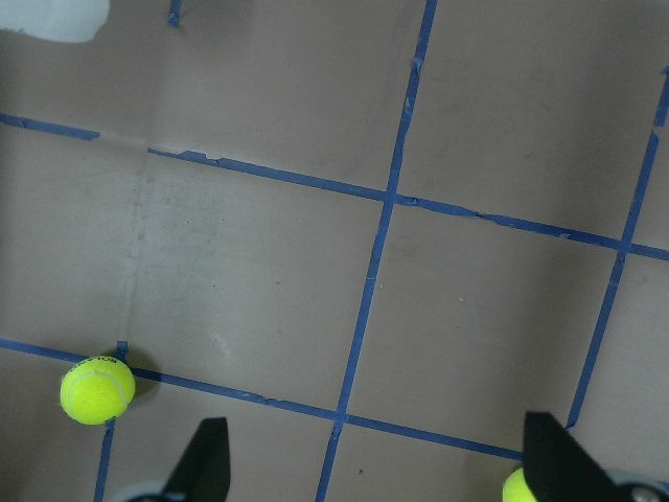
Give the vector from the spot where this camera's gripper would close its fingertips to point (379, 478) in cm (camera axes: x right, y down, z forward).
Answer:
(3.2, 19.0, 36.4)

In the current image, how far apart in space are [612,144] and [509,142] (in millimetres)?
98

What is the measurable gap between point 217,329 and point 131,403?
0.13 metres

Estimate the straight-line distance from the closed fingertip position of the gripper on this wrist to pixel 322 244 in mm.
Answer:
341

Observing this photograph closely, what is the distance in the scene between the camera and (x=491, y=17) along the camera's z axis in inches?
17.95

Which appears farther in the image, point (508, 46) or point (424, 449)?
point (424, 449)

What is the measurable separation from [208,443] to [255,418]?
42.0 cm

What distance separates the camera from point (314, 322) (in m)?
0.51

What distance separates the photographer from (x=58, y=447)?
1.770 feet

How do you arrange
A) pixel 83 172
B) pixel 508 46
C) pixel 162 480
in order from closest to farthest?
pixel 508 46 → pixel 83 172 → pixel 162 480

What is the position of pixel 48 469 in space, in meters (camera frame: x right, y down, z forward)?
(-0.331, 0.251, 0.544)

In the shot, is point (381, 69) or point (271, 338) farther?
point (271, 338)

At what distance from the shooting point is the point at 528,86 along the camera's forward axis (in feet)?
1.52

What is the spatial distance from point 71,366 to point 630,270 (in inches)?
23.39

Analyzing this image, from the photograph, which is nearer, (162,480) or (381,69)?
(381,69)

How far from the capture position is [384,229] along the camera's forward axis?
19.21 inches

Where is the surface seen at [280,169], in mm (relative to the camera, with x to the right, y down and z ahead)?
(-60, -78, 485)

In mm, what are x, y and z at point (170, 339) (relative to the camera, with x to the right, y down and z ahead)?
(-181, 98, 515)

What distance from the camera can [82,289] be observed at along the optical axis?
51.3cm

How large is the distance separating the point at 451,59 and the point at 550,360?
1.044ft

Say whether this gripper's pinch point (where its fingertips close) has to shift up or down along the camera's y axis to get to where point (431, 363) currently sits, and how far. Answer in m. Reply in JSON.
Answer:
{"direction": "down", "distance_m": 0.061}

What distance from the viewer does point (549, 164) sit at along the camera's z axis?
47.1cm

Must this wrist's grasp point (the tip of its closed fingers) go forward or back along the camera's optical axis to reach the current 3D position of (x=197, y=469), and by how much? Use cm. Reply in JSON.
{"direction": "back", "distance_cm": 4.4}

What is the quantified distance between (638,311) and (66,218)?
59.4 centimetres

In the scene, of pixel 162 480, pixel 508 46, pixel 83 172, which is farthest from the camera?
pixel 162 480

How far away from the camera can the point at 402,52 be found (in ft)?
1.52

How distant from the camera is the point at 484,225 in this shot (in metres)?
0.48
